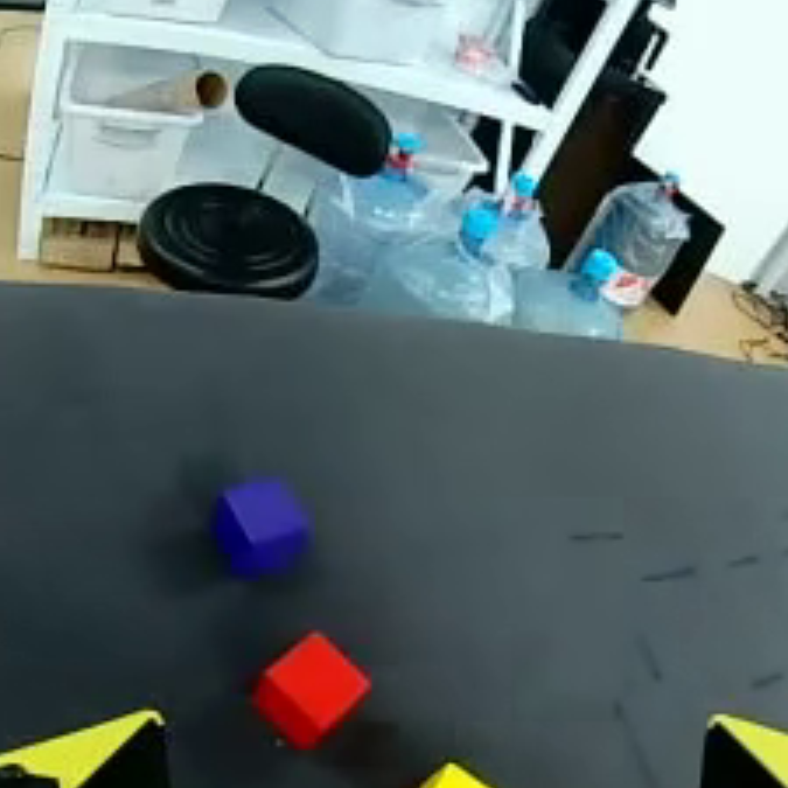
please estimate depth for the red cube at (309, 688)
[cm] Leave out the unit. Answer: 26.1
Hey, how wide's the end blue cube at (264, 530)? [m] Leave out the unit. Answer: 0.036
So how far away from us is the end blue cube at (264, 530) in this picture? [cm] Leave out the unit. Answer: 30.0
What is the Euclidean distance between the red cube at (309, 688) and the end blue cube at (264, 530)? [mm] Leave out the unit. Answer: 71
